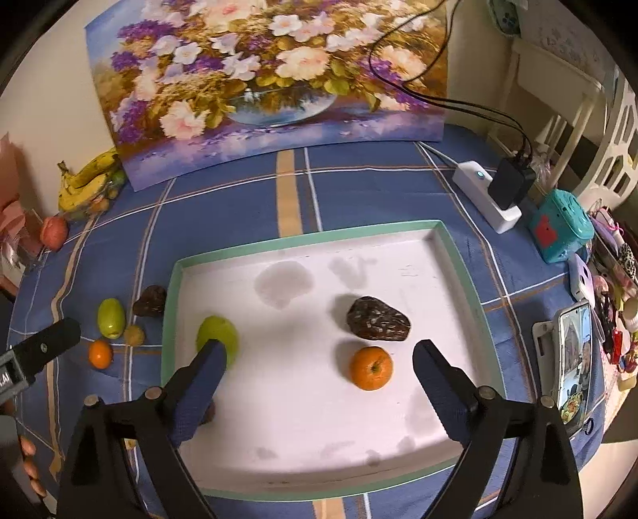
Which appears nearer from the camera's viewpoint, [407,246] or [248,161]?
[407,246]

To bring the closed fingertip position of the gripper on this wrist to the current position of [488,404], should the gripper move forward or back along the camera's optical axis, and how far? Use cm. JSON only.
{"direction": "back", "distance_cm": 7.1}

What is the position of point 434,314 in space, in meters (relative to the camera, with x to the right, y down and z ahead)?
(0.112, 0.039, 0.214)

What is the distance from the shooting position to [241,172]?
1.096 ft

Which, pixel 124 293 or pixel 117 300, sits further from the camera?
pixel 124 293

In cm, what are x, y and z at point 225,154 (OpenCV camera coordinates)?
(-15.1, -19.4, 34.4)

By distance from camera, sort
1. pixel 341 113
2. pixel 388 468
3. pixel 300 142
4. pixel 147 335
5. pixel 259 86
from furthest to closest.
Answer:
pixel 300 142 → pixel 341 113 → pixel 259 86 → pixel 147 335 → pixel 388 468

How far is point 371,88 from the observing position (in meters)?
0.287

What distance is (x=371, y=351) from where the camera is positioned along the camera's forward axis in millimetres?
178

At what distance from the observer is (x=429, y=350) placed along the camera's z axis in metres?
0.092

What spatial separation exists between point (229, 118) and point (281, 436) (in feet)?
1.337

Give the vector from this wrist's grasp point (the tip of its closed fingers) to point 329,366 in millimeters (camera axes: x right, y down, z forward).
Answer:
(9, 42, 70)

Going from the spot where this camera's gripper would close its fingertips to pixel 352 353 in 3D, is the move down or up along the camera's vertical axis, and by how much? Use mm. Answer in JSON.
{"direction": "down", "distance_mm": 32}

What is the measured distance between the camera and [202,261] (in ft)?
0.773

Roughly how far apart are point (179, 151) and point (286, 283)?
0.302m

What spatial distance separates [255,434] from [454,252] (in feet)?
0.827

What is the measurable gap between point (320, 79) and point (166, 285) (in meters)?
0.347

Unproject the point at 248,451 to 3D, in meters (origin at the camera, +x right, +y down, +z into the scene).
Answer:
(-0.060, 0.152, 0.164)

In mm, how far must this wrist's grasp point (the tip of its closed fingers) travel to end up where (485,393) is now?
88

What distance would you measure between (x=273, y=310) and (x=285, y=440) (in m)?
0.119

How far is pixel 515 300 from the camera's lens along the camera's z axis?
0.693ft

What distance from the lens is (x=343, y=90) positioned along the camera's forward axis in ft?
0.944

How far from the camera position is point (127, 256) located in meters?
0.273

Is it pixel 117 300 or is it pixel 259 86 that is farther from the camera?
pixel 259 86

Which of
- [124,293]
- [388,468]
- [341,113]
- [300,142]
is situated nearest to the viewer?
[388,468]

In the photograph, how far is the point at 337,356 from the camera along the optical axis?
7.97 inches

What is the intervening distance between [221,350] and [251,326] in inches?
4.73
